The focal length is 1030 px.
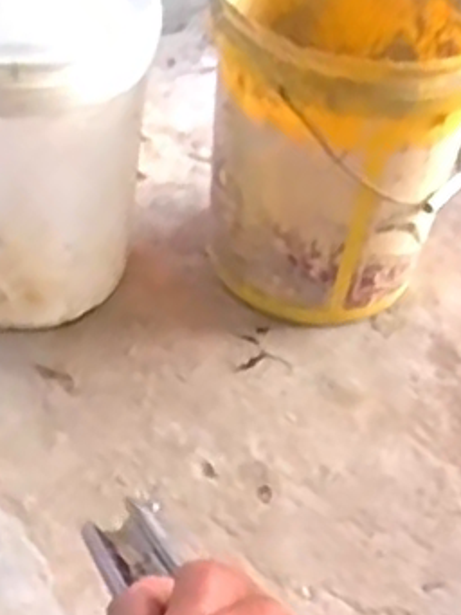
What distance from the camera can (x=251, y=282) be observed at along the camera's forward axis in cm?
127.7

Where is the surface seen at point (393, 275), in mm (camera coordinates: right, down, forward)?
(199, -39, 1276)

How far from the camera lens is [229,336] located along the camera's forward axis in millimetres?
1287

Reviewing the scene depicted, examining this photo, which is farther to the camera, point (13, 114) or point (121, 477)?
point (121, 477)

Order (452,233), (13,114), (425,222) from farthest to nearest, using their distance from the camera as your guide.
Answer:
(452,233)
(425,222)
(13,114)

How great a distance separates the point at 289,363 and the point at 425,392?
0.164m

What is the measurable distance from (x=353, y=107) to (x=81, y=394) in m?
0.437

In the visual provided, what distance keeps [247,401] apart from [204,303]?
170 mm

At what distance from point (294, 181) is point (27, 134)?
290 millimetres

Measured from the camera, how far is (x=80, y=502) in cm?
104.1

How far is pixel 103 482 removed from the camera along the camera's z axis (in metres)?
1.094

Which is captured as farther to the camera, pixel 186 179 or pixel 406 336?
pixel 186 179

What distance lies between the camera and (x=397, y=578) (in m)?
1.034

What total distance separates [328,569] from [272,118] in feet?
1.521

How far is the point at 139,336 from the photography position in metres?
1.252

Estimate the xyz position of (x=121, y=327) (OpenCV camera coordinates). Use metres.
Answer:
(-0.133, 0.025, 1.256)

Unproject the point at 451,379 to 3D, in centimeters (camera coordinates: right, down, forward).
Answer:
(26.2, 8.6, 123.2)

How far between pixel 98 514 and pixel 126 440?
0.123 m

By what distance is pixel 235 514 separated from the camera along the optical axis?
3.512ft

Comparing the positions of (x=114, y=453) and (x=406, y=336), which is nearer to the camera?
(x=114, y=453)

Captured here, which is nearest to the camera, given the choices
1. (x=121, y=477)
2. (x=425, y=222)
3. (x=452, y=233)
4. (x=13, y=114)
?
(x=13, y=114)

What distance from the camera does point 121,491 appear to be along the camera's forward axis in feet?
3.573

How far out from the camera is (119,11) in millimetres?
1143
